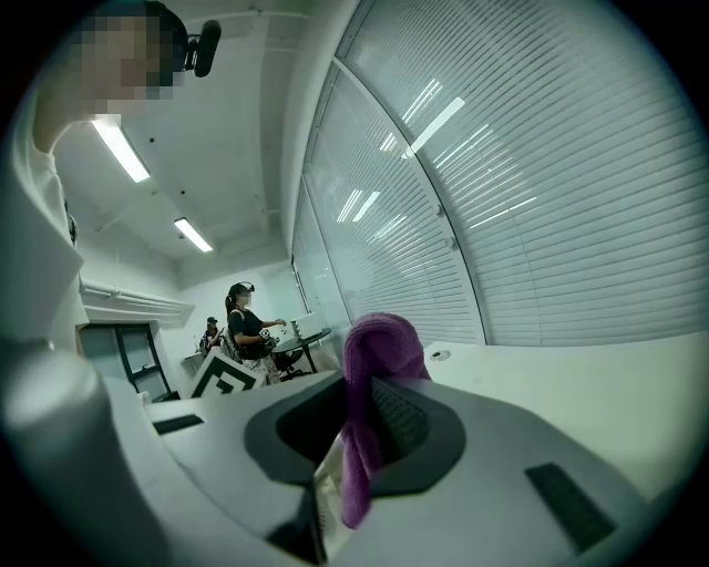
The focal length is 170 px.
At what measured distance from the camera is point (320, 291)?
2.137 meters

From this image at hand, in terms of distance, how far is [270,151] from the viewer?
2018 millimetres

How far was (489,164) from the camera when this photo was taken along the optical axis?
29.4cm

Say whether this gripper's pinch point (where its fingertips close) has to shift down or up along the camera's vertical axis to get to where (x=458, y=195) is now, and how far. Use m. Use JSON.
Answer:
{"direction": "up", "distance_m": 0.317}

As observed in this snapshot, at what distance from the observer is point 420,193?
0.501 metres

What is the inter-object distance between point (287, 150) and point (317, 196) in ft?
3.980

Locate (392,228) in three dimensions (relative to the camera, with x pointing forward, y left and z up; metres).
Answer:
(0.680, -0.152, 0.249)

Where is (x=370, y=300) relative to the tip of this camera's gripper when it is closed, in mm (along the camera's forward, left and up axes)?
(932, -93, -31)

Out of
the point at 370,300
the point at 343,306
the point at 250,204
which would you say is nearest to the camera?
the point at 370,300

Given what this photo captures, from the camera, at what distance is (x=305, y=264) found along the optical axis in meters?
2.584

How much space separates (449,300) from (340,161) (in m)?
0.965

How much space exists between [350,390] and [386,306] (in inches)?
32.76

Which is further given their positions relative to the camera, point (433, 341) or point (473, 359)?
point (433, 341)

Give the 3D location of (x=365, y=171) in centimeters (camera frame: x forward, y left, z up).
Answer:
(70.7, -3.9, 55.7)

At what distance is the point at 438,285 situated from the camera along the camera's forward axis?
55.7 cm

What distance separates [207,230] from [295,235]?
2.404 metres

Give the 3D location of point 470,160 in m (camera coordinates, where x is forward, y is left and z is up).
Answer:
(0.330, -0.301, 0.338)

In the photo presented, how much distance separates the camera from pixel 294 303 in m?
4.234

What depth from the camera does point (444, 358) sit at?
1.485 feet

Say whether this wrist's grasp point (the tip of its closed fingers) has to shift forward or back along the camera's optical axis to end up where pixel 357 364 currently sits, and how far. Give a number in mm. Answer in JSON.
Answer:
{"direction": "back", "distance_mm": 20}

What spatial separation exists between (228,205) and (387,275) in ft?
11.938

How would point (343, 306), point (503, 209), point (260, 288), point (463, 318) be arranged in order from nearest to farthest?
point (503, 209), point (463, 318), point (343, 306), point (260, 288)

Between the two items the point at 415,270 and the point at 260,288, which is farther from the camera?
the point at 260,288

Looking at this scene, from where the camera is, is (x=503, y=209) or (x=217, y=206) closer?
(x=503, y=209)

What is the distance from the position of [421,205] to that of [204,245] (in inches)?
150.50

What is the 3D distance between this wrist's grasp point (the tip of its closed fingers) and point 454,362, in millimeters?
444

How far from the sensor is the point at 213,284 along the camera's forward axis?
3491 mm
